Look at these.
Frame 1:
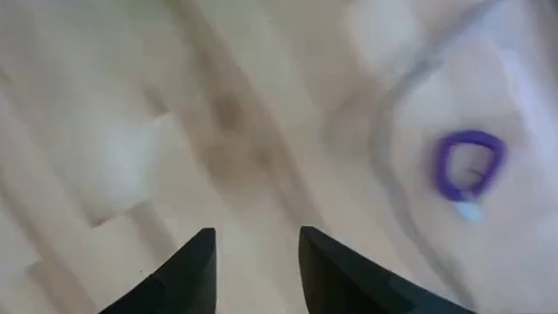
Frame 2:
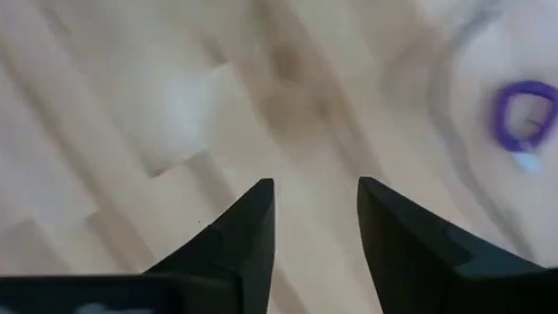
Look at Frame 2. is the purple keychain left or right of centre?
right
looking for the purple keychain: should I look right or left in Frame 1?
right
